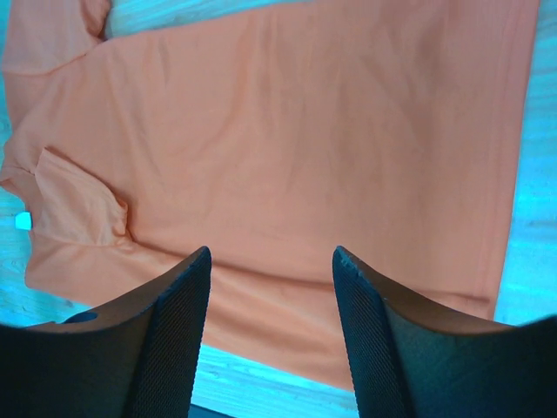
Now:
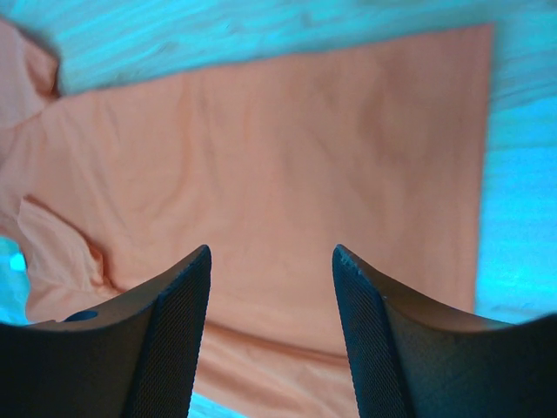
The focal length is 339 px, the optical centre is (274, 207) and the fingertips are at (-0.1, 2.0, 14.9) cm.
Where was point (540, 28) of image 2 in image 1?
out of view
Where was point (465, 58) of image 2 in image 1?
out of view
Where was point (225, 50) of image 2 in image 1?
out of view
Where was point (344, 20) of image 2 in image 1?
out of view
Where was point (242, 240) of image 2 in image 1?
[286, 176]
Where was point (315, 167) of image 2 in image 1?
[371, 98]
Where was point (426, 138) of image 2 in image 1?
[479, 64]
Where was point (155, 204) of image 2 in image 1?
[196, 145]
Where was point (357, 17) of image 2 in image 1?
out of view
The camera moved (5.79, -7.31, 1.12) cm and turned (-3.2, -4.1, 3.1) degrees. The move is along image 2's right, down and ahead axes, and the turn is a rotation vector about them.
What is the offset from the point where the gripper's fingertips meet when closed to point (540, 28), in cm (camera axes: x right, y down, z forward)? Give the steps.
Same point in image 1: out of view, so can't triangulate
Depth by eye ≈ 15.4 cm
Right of the camera ≈ 12.3 cm
Down from the camera ≈ -8.3 cm
Offset = (right, down, depth) − fingertips = (12.3, -8.3, 15.4) − (-0.1, 2.0, 14.9) = (12.4, -10.3, 0.5) cm
Would the fingertips close on that exact spot? no
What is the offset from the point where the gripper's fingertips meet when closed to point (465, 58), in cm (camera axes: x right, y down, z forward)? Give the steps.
Same point in image 1: out of view, so can't triangulate
Depth by eye ≈ 17.1 cm
Right of the camera ≈ 9.8 cm
Down from the camera ≈ -7.7 cm
Offset = (right, down, depth) − fingertips = (9.8, -7.7, 17.1) − (-0.1, 2.0, 14.9) = (9.9, -9.7, 2.2) cm
Would the fingertips close on that exact spot? no
